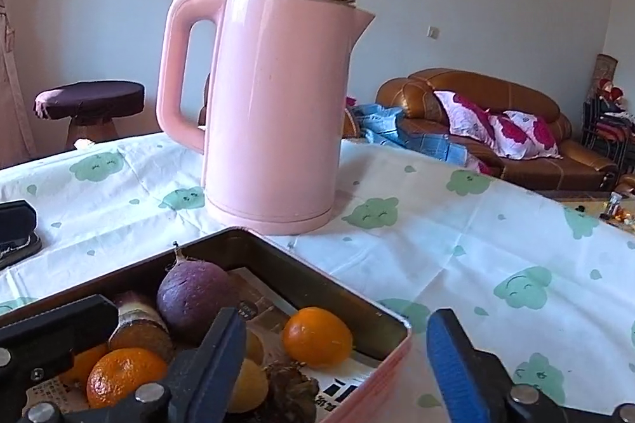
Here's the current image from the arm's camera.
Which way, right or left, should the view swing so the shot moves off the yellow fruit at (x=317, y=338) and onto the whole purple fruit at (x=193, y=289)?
Left
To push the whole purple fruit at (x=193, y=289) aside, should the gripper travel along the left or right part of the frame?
Left
